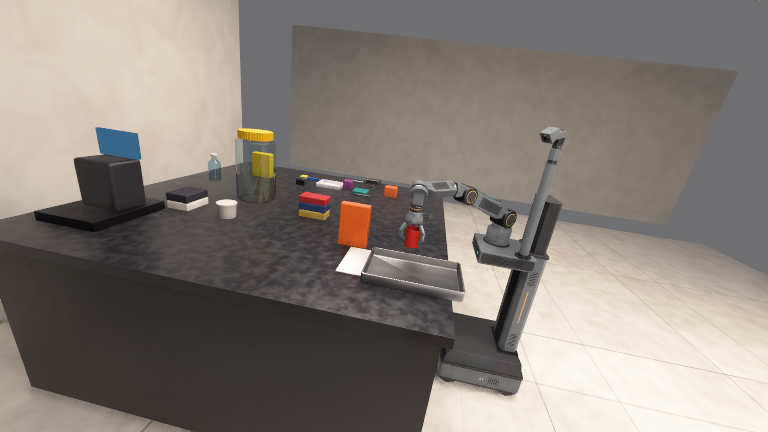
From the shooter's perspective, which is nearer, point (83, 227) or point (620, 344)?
point (83, 227)

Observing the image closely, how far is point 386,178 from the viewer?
299.64 inches

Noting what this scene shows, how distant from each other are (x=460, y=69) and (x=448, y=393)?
21.344 feet

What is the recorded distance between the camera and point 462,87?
668.5 centimetres

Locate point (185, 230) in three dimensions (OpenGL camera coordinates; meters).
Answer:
(-1.039, -0.076, -1.565)

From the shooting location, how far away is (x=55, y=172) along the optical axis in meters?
2.166

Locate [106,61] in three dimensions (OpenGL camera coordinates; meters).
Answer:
(-2.200, 1.225, -2.369)

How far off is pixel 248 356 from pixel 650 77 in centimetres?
840.2

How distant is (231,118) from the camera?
393.6 cm

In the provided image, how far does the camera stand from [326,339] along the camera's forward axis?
3.955 feet

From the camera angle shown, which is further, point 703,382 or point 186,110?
point 186,110

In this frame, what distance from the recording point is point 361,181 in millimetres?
3024

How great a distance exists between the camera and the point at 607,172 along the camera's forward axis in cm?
674.2

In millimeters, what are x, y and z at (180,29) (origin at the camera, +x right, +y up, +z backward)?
(-2022, 1853, -2968)

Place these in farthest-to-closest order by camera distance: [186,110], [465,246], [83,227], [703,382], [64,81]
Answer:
1. [465,246]
2. [186,110]
3. [703,382]
4. [64,81]
5. [83,227]

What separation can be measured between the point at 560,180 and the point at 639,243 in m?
2.111

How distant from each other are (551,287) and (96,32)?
481.9cm

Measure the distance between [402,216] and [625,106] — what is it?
268.59 inches

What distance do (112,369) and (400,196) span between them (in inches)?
85.38

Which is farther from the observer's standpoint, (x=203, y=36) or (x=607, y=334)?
(x=203, y=36)

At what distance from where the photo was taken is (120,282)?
1.293m

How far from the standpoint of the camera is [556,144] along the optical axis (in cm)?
149.9

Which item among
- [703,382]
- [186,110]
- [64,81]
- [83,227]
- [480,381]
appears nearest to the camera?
[83,227]
